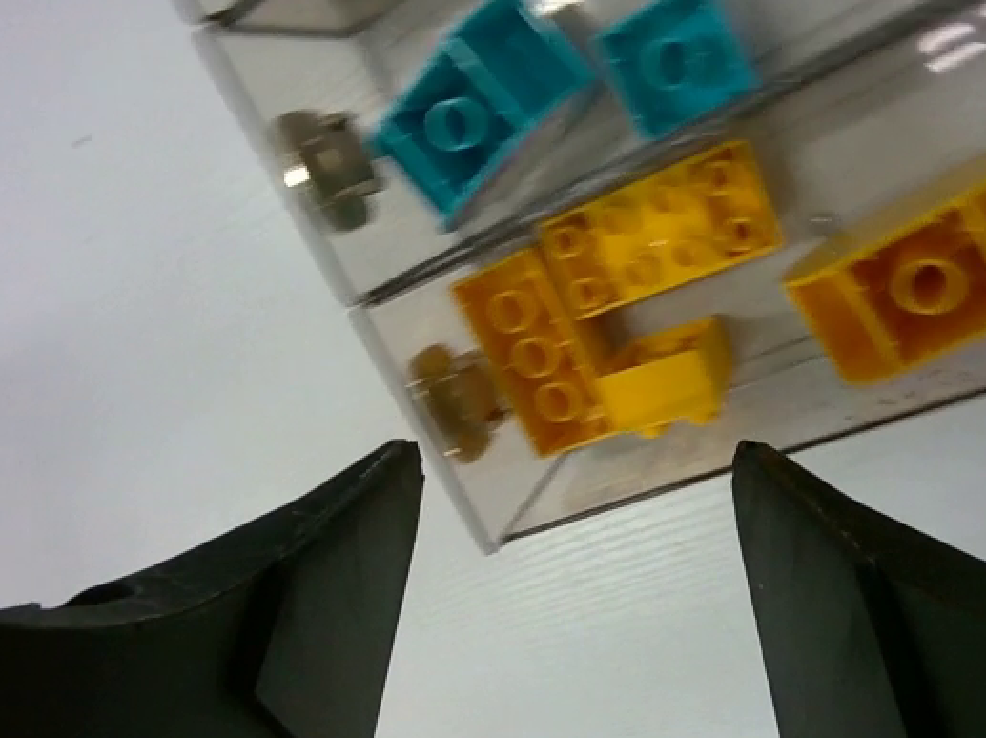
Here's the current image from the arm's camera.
sideways move to the small teal plastic four-stud brick @ [506, 69]:
18mm left.
depth at the small teal plastic four-stud brick @ [506, 69]:
191mm.
